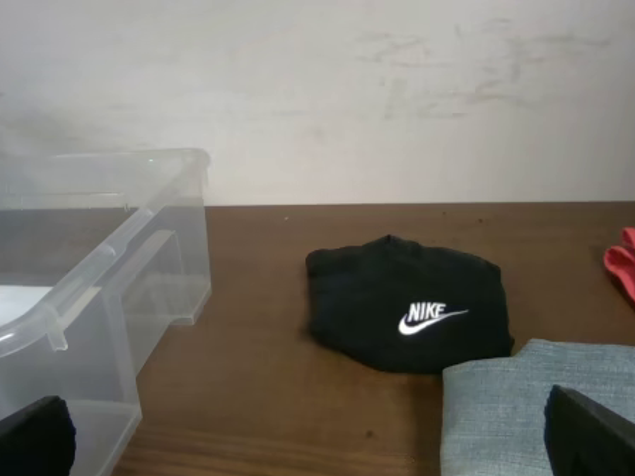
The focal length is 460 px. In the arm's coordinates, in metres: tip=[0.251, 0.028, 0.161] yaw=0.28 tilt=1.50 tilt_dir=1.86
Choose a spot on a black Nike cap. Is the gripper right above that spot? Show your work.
Black Nike cap: at (408, 305)
Going straight down, the gripper lands: below the picture
Gap right in the picture ≈ 0.080 m
Gap up in the picture ≈ 0.228 m
Picture right, in the arm's axes = (cos(yaw), sin(yaw)) = (cos(0.28), sin(0.28)) = (0.961, 0.276)
Picture up, in the arm's axes = (-sin(yaw), cos(yaw)) = (-0.276, 0.961)
Move = gap right × picture right + gap up × picture up = 0.080 × (0.961, 0.276) + 0.228 × (-0.276, 0.961) = (0.014, 0.241) m
Goal = tip + move = (0.251, 0.028) + (0.014, 0.241) = (0.265, 0.269) m
Length of the move = √(0.014² + 0.241²) = 0.241 m
Lined up (within 0.02 m)? 0.241 ≥ 0.02, so no
